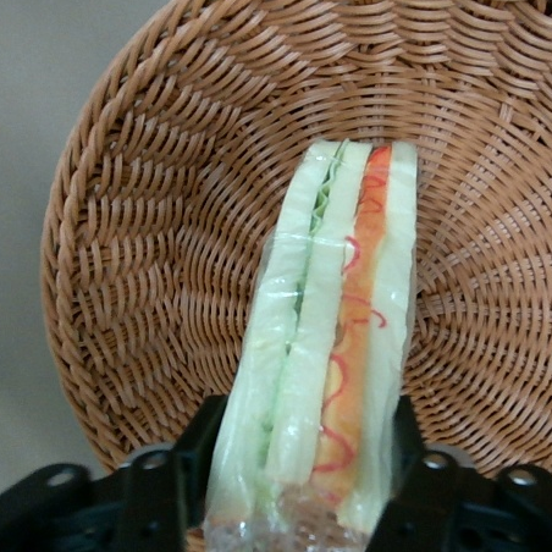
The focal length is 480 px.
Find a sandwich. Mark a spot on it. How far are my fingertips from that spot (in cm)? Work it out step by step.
Where the fingertips would meet: pixel (311, 417), depth ≈ 16.3 cm
Sandwich: pixel (326, 345), depth ≈ 14.2 cm
Ahead = object depth - fingertip depth = 14.2 - 16.3 = -2.1 cm
Right of the fingertips ≈ 0.6 cm
Down from the fingertips ≈ -2.8 cm
Total distance = √(ahead² + right² + down²) = √((-2.1)² + 0.6² + (-2.8)²) = 3.6 cm
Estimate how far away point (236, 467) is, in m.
0.119
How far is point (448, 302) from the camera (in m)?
0.226
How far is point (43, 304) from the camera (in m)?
0.204
